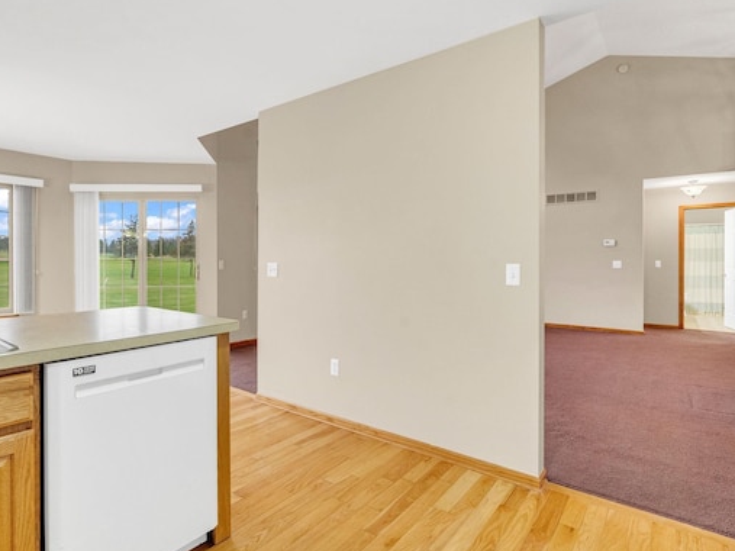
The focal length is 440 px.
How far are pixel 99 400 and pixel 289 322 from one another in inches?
81.6

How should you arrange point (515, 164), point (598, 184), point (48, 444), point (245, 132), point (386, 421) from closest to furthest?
point (48, 444) < point (515, 164) < point (386, 421) < point (245, 132) < point (598, 184)

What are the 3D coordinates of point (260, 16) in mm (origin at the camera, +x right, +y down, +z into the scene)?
(-566, -1355, 2255)

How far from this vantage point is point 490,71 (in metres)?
2.49

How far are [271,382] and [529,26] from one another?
2964 millimetres

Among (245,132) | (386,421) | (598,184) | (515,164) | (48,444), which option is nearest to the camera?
(48,444)

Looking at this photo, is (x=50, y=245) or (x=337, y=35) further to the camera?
(x=50, y=245)

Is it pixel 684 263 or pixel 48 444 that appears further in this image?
pixel 684 263

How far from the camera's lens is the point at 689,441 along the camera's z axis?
3.04 m

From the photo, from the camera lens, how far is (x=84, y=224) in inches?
210

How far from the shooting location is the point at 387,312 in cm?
293

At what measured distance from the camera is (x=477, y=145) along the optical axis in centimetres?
254

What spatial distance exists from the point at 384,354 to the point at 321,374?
60 cm

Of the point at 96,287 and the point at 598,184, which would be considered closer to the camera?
the point at 96,287

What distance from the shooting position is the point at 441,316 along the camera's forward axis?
2.71 metres

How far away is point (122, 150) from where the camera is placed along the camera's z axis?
490 centimetres

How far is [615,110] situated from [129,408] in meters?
7.83

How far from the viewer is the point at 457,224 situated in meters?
2.63

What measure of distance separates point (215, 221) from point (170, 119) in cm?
180

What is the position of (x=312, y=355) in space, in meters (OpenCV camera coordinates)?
(-0.42, 0.60, 3.32)

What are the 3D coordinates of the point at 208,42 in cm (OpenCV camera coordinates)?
(-94, -137, 251)

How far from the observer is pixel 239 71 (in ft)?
9.54

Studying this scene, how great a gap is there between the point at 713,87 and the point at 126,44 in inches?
290
